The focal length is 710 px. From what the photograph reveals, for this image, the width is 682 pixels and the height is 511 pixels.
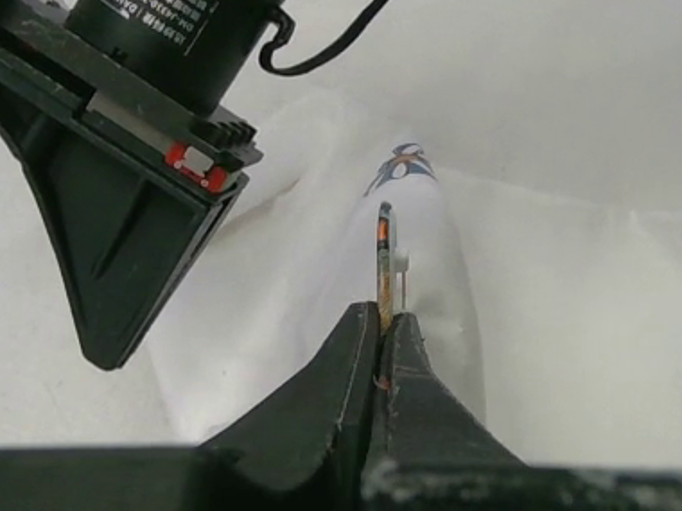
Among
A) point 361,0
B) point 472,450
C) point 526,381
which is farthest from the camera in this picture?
point 361,0

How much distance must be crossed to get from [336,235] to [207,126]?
0.253 meters

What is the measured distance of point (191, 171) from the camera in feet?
0.754

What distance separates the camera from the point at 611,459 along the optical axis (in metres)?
0.363

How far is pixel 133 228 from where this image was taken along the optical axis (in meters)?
0.247

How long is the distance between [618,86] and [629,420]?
271 millimetres

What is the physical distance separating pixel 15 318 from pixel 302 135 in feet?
0.761

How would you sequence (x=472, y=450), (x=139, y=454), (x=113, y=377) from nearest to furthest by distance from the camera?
(x=139, y=454), (x=472, y=450), (x=113, y=377)

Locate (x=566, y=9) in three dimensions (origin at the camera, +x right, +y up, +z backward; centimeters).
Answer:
(19.2, 21.0, -58.3)

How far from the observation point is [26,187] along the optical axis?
54.3 cm

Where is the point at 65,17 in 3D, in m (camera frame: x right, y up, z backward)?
(-0.091, 0.080, -0.242)

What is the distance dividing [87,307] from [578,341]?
0.896ft

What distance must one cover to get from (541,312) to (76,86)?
29.3 centimetres

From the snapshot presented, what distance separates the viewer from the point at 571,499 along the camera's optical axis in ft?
0.102

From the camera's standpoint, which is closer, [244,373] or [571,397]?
[571,397]

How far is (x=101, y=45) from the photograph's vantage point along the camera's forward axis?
8.92 inches

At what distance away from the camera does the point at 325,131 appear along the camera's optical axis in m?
0.535

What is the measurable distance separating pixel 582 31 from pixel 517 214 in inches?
8.06

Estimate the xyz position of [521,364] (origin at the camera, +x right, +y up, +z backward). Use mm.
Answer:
(105, -63, -402)

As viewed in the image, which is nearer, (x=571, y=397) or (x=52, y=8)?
(x=52, y=8)

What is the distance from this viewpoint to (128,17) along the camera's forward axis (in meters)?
0.224

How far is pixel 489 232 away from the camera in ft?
1.505

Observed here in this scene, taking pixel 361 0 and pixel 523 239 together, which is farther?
pixel 361 0
